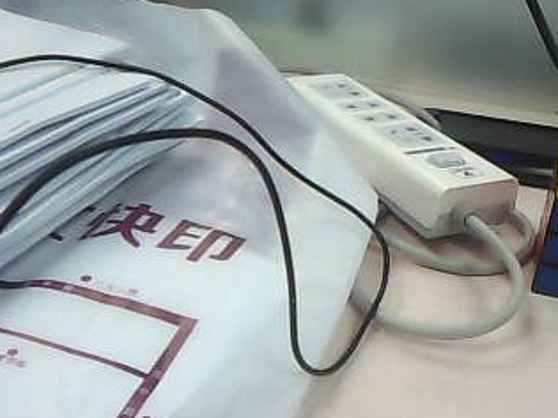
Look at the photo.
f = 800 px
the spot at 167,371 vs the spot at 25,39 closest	the spot at 167,371
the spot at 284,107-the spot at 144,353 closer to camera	the spot at 144,353
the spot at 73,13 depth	517 millimeters
